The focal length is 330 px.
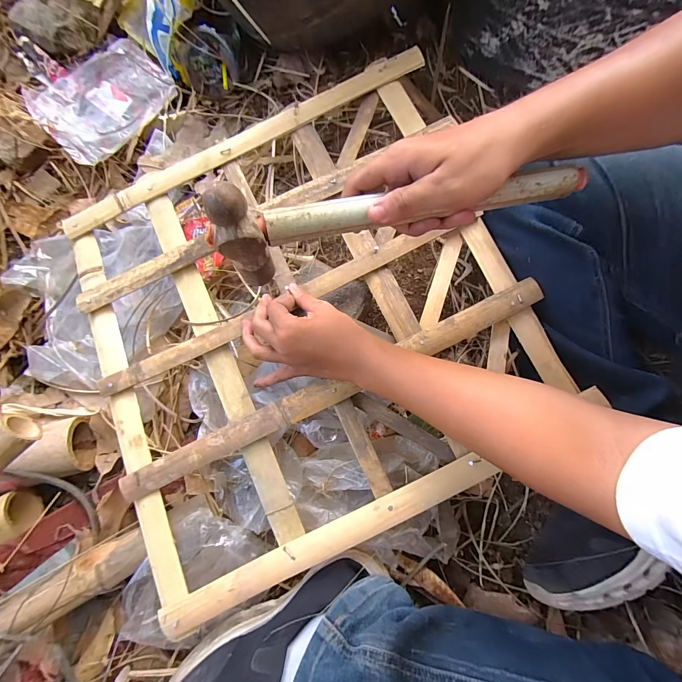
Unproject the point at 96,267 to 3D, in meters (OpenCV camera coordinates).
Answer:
(-0.322, -0.096, 0.430)

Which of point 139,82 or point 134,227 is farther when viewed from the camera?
point 139,82

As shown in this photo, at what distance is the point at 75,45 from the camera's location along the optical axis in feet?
1.828

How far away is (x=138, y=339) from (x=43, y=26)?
0.554 meters

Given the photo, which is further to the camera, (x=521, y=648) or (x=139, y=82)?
(x=139, y=82)

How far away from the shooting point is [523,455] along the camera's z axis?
0.244m

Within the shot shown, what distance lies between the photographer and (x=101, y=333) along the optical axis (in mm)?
415

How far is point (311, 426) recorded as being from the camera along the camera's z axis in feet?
1.187

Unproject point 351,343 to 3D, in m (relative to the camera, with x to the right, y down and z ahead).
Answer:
(0.011, 0.002, 0.319)

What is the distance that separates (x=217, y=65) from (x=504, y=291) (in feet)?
1.911

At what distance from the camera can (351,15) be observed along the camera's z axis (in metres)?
0.434

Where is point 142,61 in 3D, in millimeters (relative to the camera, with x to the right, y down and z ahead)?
(-342, -481, 562)

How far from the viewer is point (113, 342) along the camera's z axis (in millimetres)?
415

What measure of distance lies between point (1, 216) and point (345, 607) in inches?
29.51

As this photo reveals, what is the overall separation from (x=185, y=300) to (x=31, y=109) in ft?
1.521

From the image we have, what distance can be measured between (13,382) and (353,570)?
22.40 inches

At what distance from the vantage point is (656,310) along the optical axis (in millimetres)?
363

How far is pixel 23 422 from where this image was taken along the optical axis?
1.107 feet

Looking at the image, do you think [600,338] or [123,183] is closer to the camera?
[600,338]

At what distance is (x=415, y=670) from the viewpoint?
0.953 feet

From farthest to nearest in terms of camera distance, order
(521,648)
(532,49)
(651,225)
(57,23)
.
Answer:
(57,23), (532,49), (651,225), (521,648)

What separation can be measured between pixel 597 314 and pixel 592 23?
35.1 centimetres

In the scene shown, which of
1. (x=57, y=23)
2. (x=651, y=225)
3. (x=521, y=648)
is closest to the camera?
(x=521, y=648)
